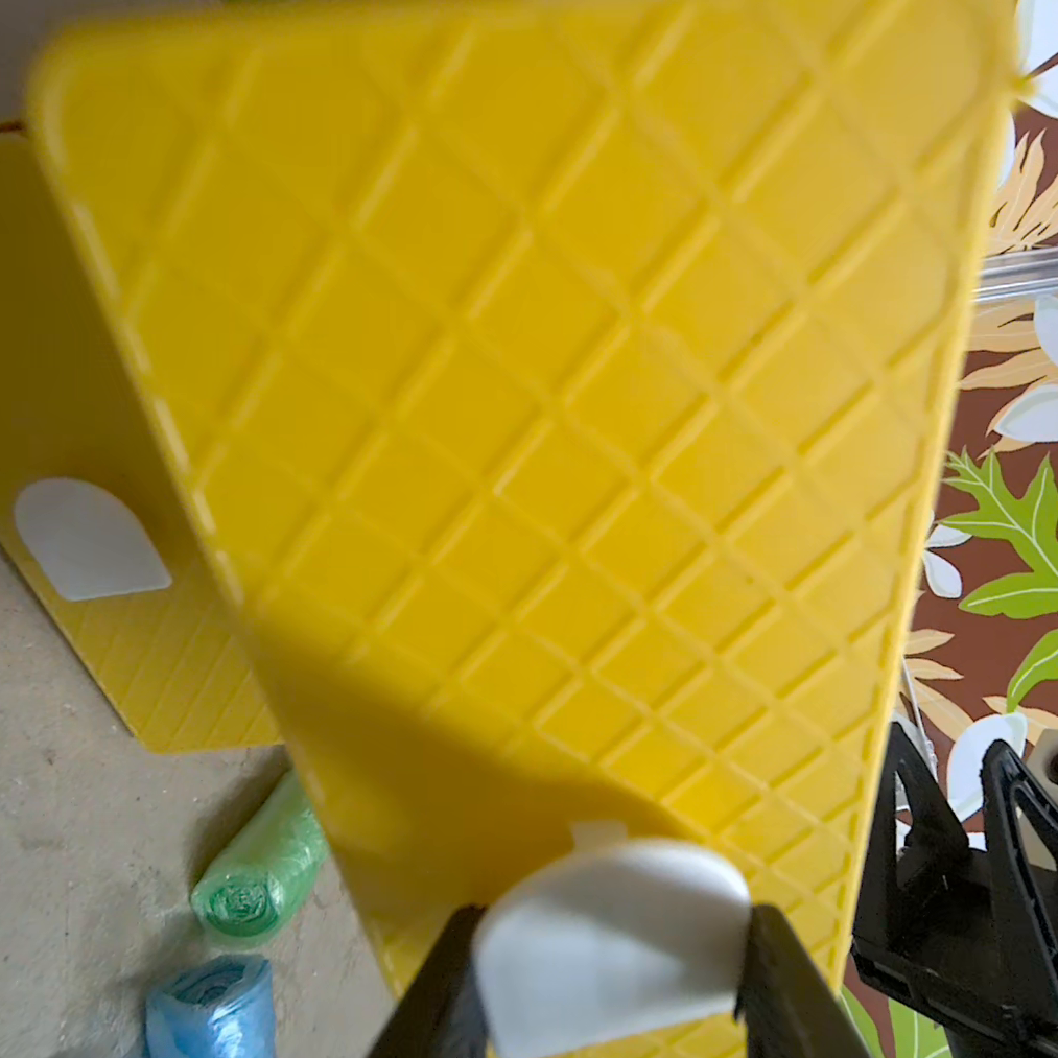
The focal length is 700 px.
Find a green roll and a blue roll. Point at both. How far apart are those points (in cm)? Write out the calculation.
Green roll: at (250, 892), depth: about 28.1 cm
Blue roll: at (208, 1018), depth: about 24.7 cm
Offset across the image: about 2.6 cm
Depth offset = 28.1 - 24.7 = 3.4 cm
Straight-line distance = sqrt(offset across the image^2 + depth offset^2) = sqrt(2.6^2 + 3.4^2) = 4.3 cm
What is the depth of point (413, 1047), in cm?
6.9
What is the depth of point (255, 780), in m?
0.332
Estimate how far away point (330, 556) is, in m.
0.069
